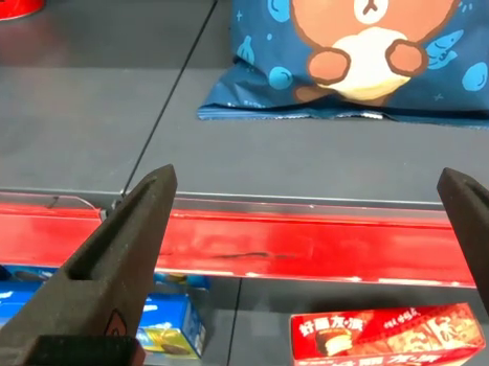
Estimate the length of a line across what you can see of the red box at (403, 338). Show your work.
Actual size ≈ 24.1 cm
Opposite edges: (292, 347), (482, 333)
Size in pixels = √((482 − 292)² + (347 − 333)²) = 191 px
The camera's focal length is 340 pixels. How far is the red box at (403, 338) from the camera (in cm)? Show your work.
Distance from the camera = focal length × actual size ÷ size in pixels = 340 × 24.1 ÷ 191 = 42.9 cm
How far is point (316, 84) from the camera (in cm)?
20.4
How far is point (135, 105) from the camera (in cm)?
24.7
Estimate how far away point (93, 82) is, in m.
0.27
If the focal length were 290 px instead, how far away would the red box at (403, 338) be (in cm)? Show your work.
Distance from the camera = focal length × actual size ÷ size in pixels = 290 × 24.1 ÷ 191 = 36.6 cm
